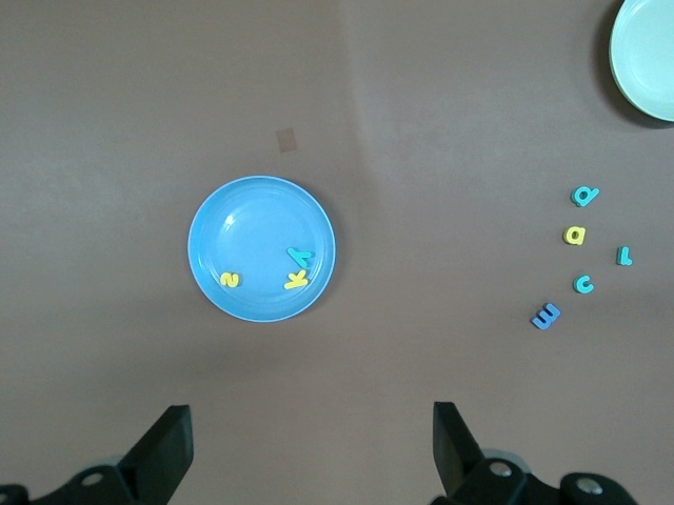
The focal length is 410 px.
I'm wondering how far point x=283, y=110 is from the loose letters at x=574, y=236. -> 43.9 centimetres.
So how far is the blue plate at x=261, y=248 from the green plate at x=645, y=58? -> 57.1 centimetres.
What depth does the camera see point x=612, y=359 at? -> 59.3 centimetres.
Is the gap between the camera and the green plate at x=645, y=58 smaller than 30 centimetres? Reply YES or NO. -> NO.
Give an estimate of the distance between point x=78, y=354 and point x=612, y=359. -> 78.2 centimetres.
Measure the straight-line distance from point x=512, y=150 to point x=518, y=172. -> 3.0 centimetres.
Find the depth of point x=283, y=110. -> 54.9 centimetres.
How far from point x=315, y=375 is point x=324, y=247? -> 18.9 centimetres.
